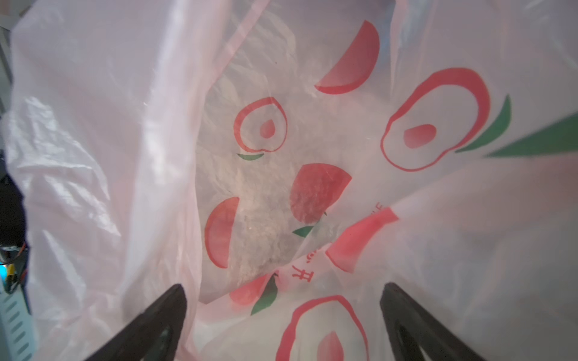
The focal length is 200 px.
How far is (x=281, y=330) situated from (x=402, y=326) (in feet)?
0.383

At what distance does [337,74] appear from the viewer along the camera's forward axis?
0.196 m

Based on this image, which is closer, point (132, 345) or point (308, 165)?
point (132, 345)

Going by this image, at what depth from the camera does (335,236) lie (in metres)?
0.170

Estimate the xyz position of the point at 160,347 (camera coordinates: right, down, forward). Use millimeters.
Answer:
(-49, 62, 80)

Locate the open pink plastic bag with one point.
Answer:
[93,156]

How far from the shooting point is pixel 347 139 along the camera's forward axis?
0.605 ft

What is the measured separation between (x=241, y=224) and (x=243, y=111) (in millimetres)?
106

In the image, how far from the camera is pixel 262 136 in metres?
0.200

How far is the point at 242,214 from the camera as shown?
0.628ft

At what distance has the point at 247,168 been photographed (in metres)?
0.198

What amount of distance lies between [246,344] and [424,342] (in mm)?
151

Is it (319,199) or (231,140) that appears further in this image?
(231,140)

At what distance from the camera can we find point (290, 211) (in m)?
0.183

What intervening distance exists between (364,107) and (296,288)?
0.161 metres

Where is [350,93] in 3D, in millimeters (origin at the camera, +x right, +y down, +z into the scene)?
(62, -76, 191)

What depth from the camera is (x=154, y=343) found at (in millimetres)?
75
